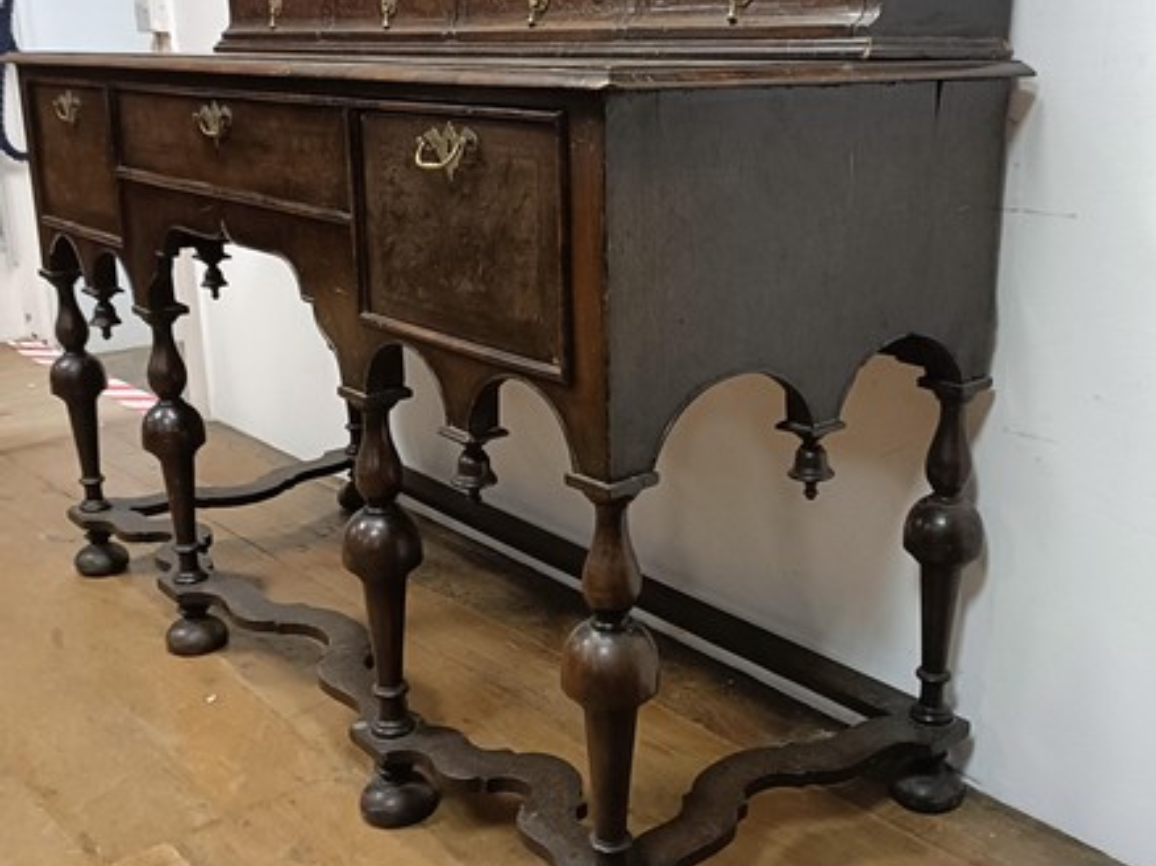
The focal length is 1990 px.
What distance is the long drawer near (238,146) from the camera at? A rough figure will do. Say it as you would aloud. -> two hundred eighteen centimetres
